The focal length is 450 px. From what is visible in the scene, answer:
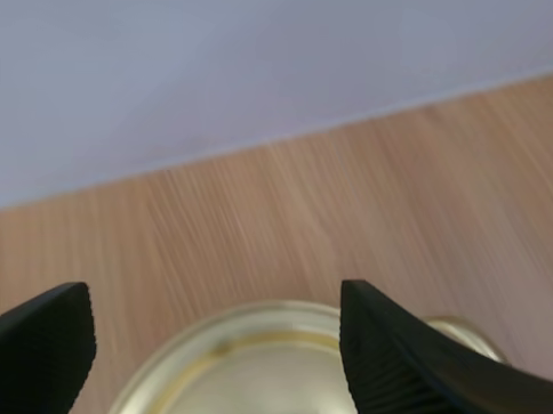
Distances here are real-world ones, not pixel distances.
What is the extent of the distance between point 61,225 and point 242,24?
0.610ft

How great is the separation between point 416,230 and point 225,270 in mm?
130

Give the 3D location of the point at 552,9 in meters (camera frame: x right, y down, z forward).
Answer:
(0.178, -0.128, 0.284)

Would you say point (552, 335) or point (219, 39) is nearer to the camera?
point (219, 39)

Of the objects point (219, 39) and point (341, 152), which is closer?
point (219, 39)

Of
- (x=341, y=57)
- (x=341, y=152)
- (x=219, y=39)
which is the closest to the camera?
(x=219, y=39)

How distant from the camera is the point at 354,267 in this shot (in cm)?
29.2

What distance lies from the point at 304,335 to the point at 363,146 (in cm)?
16.4

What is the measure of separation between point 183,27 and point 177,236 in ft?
0.460

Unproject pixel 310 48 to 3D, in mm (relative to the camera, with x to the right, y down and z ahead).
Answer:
(19, -89, 246)

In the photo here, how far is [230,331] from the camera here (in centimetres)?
20.9

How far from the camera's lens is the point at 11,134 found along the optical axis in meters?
0.234

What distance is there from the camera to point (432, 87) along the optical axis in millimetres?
328

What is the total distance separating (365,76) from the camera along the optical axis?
0.944 feet

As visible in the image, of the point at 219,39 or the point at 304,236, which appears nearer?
the point at 219,39

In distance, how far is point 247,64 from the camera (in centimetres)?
24.2

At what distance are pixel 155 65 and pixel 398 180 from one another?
0.602 feet

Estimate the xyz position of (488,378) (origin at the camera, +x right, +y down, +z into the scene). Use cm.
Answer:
(3.1, 2.5, 6.6)

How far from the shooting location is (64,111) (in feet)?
0.757

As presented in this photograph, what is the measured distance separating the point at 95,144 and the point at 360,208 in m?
0.177

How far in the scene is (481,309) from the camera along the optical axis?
28.4 cm

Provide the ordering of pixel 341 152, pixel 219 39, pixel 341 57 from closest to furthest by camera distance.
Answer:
pixel 219 39 → pixel 341 57 → pixel 341 152

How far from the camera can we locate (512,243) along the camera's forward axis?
30.2cm
